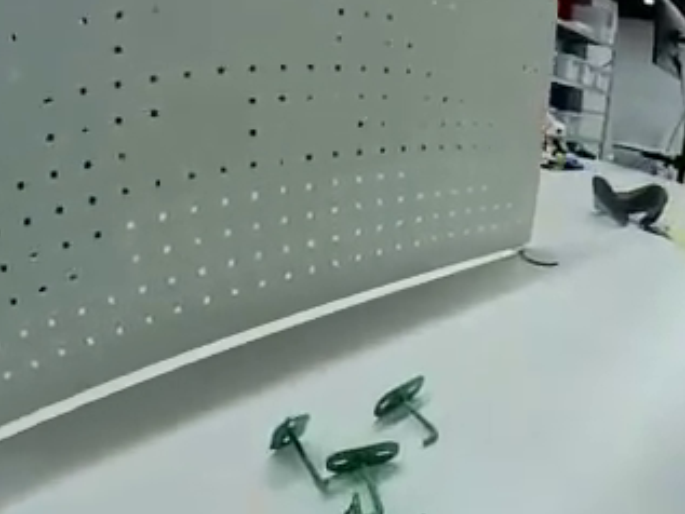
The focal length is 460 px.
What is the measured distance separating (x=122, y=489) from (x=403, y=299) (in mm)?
326

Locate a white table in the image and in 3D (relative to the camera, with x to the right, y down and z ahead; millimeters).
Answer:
[593,387], at (198, 99, 312)

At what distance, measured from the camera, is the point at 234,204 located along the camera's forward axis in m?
0.360

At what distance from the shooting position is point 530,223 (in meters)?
0.600

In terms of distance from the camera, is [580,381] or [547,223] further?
[547,223]

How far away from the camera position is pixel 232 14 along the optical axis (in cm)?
30.7

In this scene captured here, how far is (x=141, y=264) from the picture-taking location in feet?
1.077

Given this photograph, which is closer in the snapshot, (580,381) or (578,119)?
(580,381)

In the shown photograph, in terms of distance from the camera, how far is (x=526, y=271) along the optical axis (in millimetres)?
543

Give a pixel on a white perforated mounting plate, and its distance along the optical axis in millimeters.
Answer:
(202, 126), 326 millimeters

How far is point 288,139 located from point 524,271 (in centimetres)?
34.2

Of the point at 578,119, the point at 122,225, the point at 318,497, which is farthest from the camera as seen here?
the point at 578,119

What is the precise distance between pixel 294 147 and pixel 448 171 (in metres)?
0.186

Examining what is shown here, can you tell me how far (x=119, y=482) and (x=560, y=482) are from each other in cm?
28.0

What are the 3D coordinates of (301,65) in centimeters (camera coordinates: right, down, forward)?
(-3.9, -15.8, 35.4)

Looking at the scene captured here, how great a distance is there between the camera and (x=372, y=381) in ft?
1.106

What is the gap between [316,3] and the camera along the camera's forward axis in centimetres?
33.9

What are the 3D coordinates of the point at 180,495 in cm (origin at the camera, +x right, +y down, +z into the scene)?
(-10.4, 13.5, 23.5)

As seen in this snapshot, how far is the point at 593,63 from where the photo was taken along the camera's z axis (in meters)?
3.895
